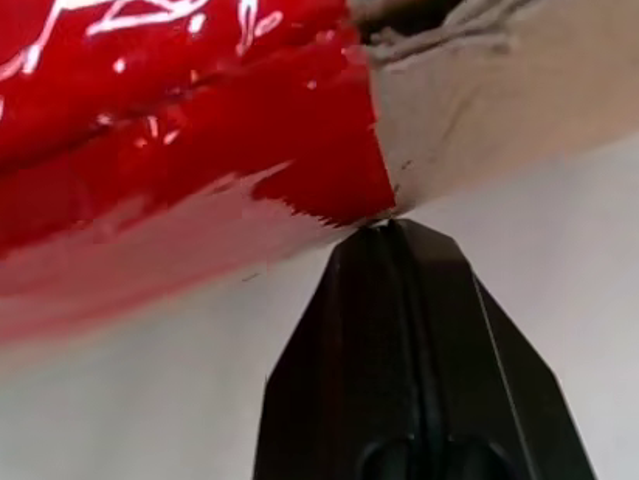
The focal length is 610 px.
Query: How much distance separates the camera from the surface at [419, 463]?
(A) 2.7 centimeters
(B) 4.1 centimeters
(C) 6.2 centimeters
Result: (C)
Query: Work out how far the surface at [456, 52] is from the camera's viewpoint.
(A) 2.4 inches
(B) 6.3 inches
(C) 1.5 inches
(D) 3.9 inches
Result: (A)
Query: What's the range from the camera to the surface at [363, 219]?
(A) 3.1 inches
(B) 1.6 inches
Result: (A)
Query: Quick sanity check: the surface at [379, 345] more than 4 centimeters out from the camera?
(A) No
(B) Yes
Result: (B)
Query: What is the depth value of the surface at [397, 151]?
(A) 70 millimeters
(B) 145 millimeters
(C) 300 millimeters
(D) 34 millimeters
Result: (A)
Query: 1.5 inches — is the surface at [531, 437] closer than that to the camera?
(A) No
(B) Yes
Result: (A)
